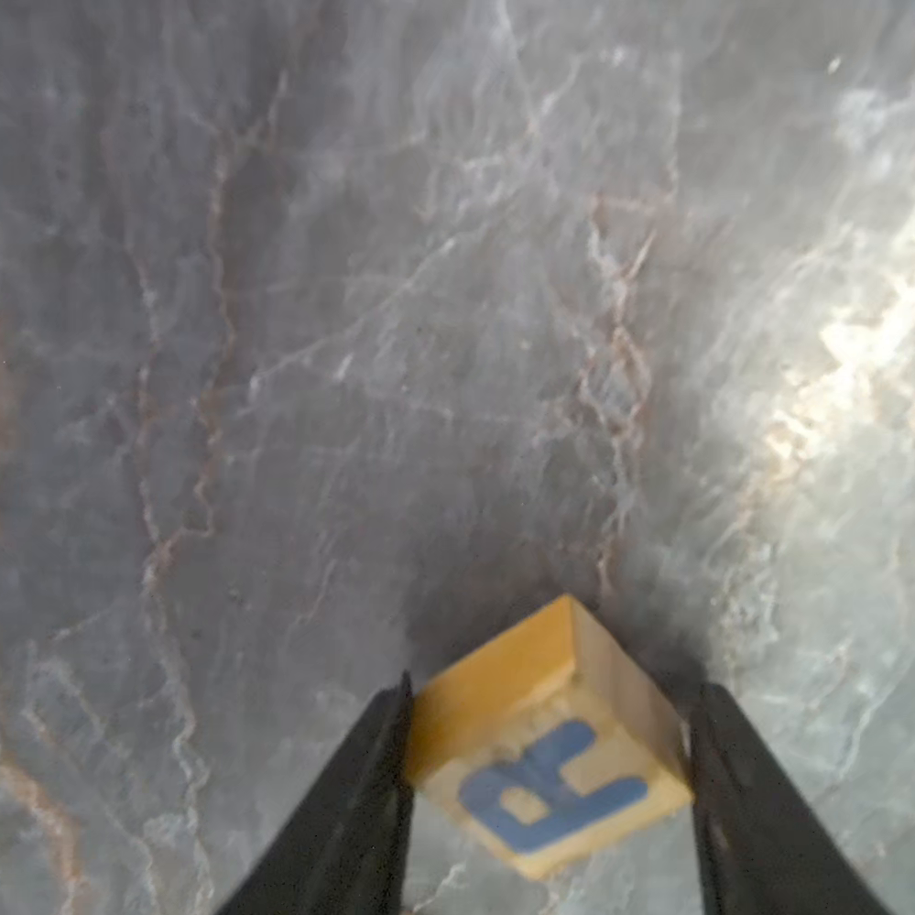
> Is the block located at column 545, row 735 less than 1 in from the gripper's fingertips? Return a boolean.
True
